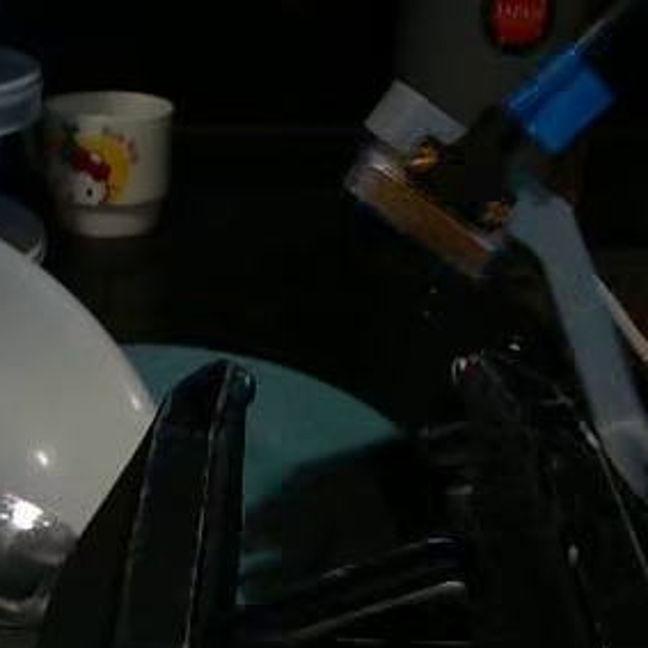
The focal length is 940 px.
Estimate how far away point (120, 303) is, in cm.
51.5
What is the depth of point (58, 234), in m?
0.604
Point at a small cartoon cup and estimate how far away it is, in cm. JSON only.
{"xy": [106, 140], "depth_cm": 57.9}
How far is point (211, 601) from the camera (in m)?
0.073
